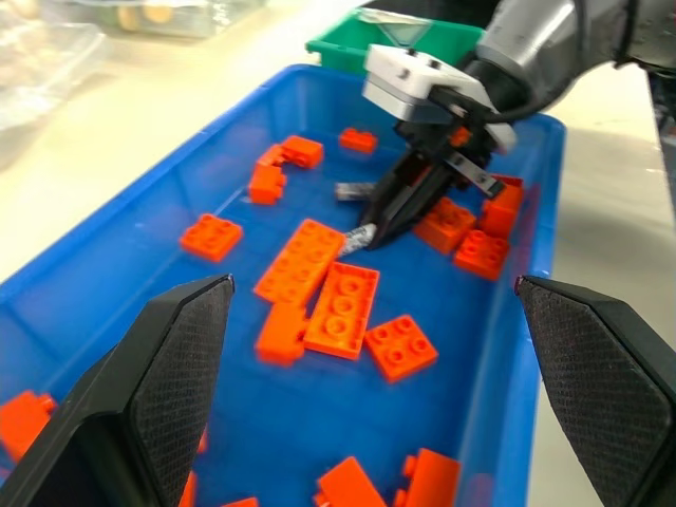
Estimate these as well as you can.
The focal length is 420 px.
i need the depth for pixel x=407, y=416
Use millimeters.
201 millimeters
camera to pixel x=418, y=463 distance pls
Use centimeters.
17 centimeters
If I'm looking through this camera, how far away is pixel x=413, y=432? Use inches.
8 inches
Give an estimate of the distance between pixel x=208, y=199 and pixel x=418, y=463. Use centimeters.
21 centimeters
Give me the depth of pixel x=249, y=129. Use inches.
12 inches
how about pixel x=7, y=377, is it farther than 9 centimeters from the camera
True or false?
true
